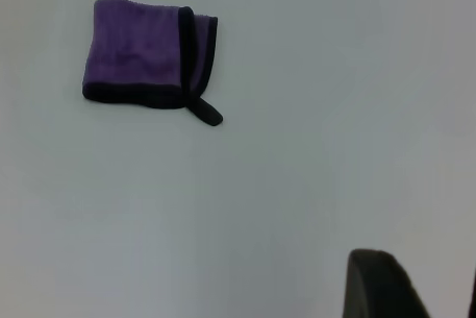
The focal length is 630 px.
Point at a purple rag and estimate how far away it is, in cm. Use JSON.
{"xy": [150, 58], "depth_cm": 57.9}
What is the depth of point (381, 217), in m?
0.516
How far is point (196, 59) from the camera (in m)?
0.583
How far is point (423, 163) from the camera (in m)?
0.544
